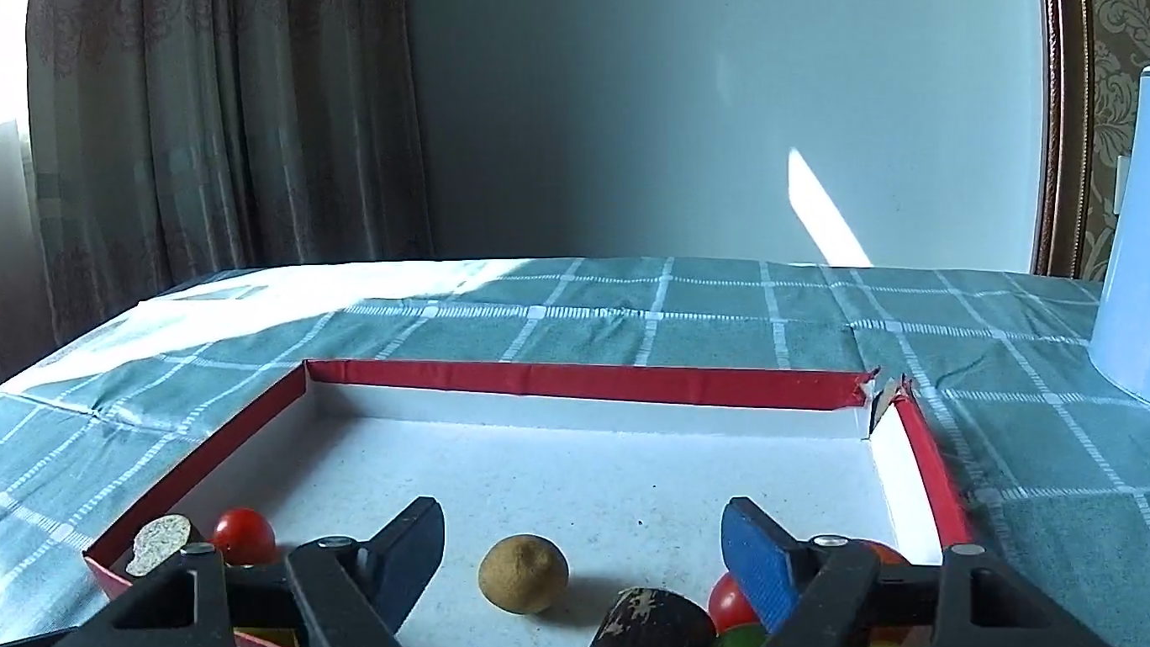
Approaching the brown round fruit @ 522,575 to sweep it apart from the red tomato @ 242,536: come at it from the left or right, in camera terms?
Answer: left
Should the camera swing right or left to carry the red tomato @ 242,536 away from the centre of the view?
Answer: right
